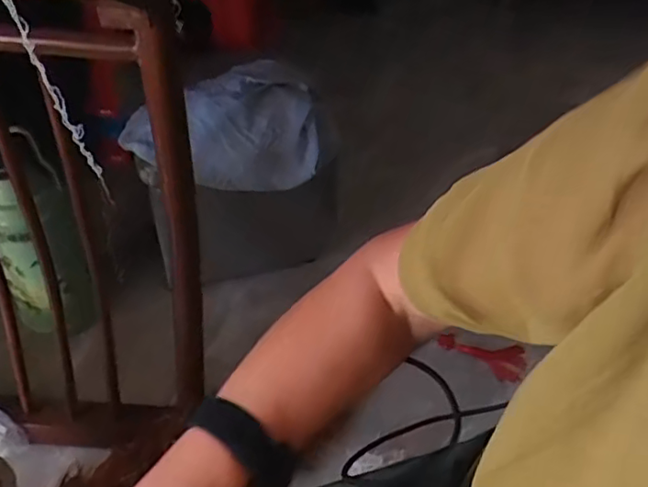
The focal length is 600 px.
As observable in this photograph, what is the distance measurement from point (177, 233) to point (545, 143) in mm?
483

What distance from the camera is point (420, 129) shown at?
1653 millimetres

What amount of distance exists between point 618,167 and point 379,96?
1283 millimetres

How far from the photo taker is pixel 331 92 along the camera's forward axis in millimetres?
1465

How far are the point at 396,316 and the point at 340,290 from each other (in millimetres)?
37

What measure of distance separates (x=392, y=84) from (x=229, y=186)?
69.4cm

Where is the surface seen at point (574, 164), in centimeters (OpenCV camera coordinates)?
(11.0, -3.4, 26.2)

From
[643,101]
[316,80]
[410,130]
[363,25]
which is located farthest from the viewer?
[410,130]

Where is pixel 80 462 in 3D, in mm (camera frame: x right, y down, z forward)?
(-329, 296, 804)

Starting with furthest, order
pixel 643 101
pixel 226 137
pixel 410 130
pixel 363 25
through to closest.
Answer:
pixel 410 130 → pixel 363 25 → pixel 226 137 → pixel 643 101

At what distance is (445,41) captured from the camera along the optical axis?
113.2cm

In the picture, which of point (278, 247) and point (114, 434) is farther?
point (278, 247)

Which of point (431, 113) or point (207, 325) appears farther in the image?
point (431, 113)

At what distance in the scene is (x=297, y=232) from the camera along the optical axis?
3.331 ft

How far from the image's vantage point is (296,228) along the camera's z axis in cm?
100.9

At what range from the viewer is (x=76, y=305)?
0.90 m

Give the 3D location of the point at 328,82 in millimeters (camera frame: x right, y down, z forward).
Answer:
(10, -388, 1435)

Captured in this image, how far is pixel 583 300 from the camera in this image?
278 mm

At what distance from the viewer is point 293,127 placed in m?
0.81

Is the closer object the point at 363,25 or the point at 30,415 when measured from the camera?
the point at 30,415

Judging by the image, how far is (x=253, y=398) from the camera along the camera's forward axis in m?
0.34

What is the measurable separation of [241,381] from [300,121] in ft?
1.77

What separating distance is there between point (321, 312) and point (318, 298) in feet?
0.04
